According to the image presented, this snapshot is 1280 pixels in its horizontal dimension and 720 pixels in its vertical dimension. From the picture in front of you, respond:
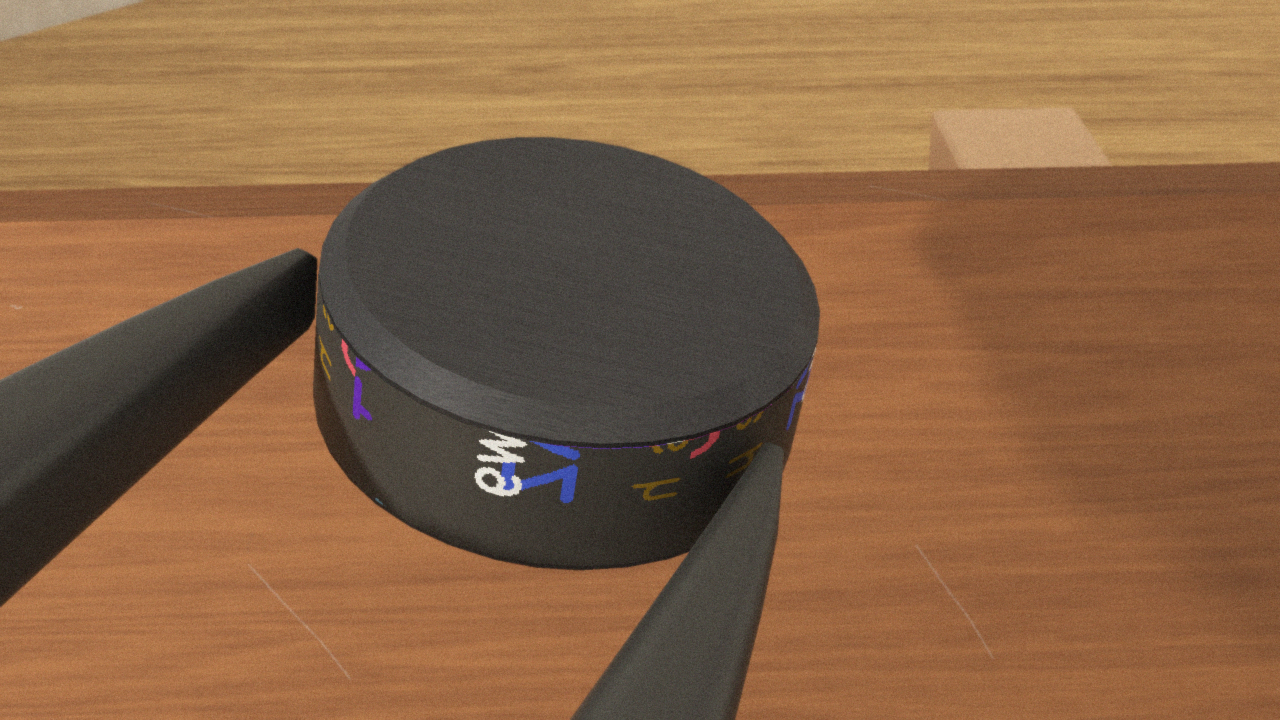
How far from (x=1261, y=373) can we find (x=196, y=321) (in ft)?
1.003

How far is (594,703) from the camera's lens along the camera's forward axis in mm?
255

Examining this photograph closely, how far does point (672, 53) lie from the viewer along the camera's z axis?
3845 mm

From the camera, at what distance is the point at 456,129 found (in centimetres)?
348.6

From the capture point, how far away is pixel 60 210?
47.7 centimetres

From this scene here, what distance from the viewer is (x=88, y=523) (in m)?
0.296

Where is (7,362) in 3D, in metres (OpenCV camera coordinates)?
(-0.160, 0.001, 0.488)

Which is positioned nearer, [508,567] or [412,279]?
[412,279]

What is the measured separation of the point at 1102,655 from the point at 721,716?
0.315 m

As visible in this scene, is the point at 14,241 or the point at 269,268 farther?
the point at 14,241

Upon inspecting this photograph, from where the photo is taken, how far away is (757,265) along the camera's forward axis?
1.087 feet

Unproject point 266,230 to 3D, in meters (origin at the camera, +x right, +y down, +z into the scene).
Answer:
(-0.092, -0.032, 0.475)

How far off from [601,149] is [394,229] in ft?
0.157

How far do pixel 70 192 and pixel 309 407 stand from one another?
8.0 cm

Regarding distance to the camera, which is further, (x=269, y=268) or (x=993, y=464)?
(x=993, y=464)

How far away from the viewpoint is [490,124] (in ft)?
11.507

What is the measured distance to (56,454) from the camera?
0.282 metres
